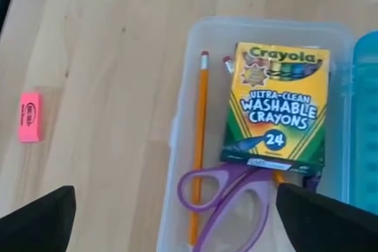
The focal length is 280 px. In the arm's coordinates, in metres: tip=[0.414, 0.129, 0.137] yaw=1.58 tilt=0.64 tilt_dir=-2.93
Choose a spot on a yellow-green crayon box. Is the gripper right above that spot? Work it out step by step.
Yellow-green crayon box: pixel (275, 102)
Where the gripper would land: (186, 214)
Offset right in the image: about 0.070 m
Offset up in the image: about 0.079 m
Image right, in the arm's axes = (cos(yaw), sin(yaw)) = (cos(1.58), sin(1.58)) = (-0.009, 1.000)
Image up, in the arm's axes = (-sin(yaw), cos(yaw)) = (-1.000, -0.009)
Move = offset right * image right + offset up * image up = 0.070 * (-0.009, 1.000) + 0.079 * (-1.000, -0.009) = (-0.080, 0.069) m
New position = tip + move = (0.414, 0.129) + (-0.080, 0.069) = (0.334, 0.198) m
Distance to move = sqrt((-0.080)^2 + 0.069^2) = 0.106 m
Lined up (within 0.02 m)? 0.106 >= 0.02, so no
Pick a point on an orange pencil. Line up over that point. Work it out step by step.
Orange pencil: pixel (200, 142)
Where the gripper would land: (186, 214)
Offset right in the image: about 0.015 m
Offset up in the image: about 0.062 m
Image right, in the arm's axes = (cos(yaw), sin(yaw)) = (cos(1.58), sin(1.58)) = (-0.009, 1.000)
Image up, in the arm's axes = (-sin(yaw), cos(yaw)) = (-1.000, -0.009)
Move = offset right * image right + offset up * image up = 0.015 * (-0.009, 1.000) + 0.062 * (-1.000, -0.009) = (-0.062, 0.014) m
New position = tip + move = (0.414, 0.129) + (-0.062, 0.014) = (0.352, 0.143) m
Distance to move = sqrt((-0.062)^2 + 0.014^2) = 0.064 m
Lined up before moving (within 0.02 m)? 0.064 >= 0.02, so no
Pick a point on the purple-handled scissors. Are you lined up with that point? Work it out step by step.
Purple-handled scissors: pixel (225, 212)
Where the gripper would land: (186, 214)
Offset right in the image: about 0.032 m
Offset up in the image: about 0.001 m
Image right, in the arm's axes = (cos(yaw), sin(yaw)) = (cos(1.58), sin(1.58)) = (-0.009, 1.000)
Image up, in the arm's axes = (-sin(yaw), cos(yaw)) = (-1.000, -0.009)
Move = offset right * image right + offset up * image up = 0.032 * (-0.009, 1.000) + 0.001 * (-1.000, -0.009) = (-0.001, 0.032) m
New position = tip + move = (0.414, 0.129) + (-0.001, 0.032) = (0.413, 0.161) m
Distance to move = sqrt((-0.001)^2 + 0.032^2) = 0.032 m
Lined up (within 0.02 m)? 0.032 >= 0.02, so no
